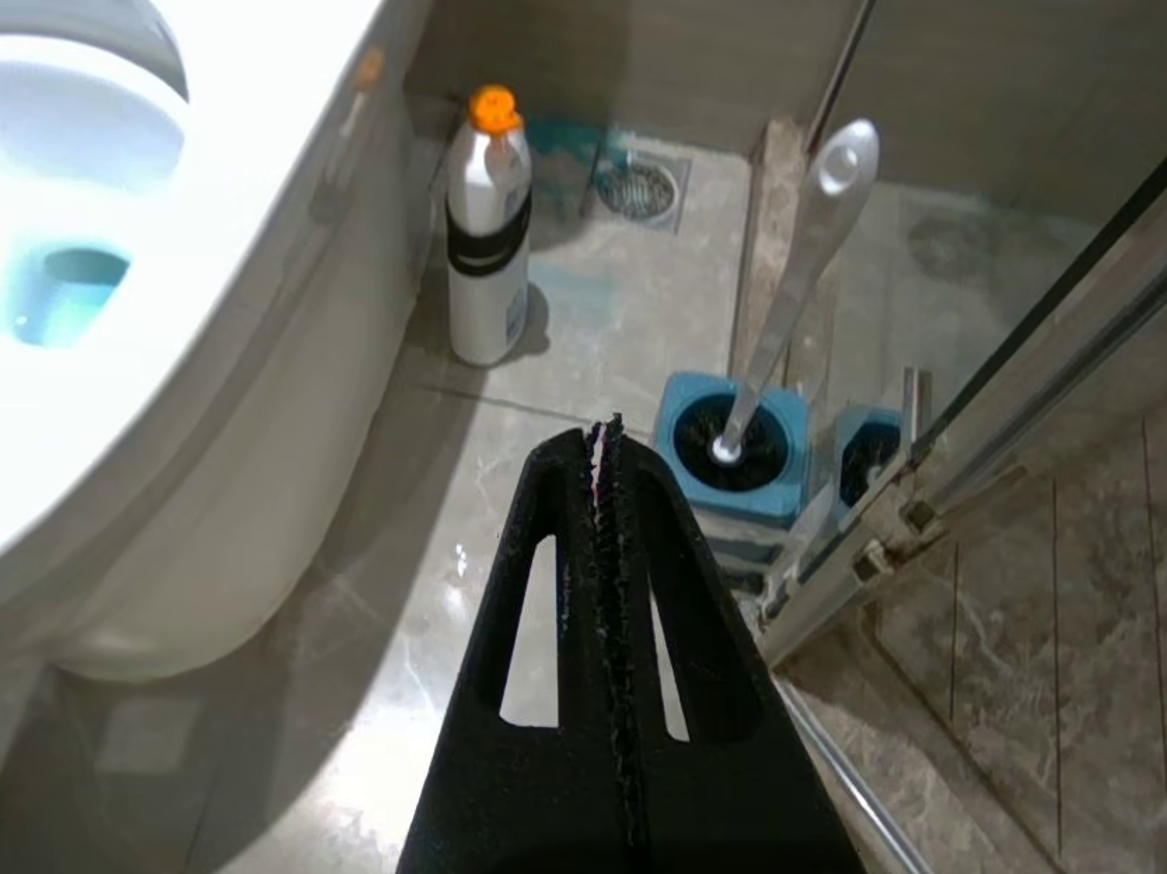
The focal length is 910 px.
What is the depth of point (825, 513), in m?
0.552
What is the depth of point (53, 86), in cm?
53.7
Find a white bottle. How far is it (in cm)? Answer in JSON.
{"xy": [489, 151], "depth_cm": 62.1}
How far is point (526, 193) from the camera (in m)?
0.672
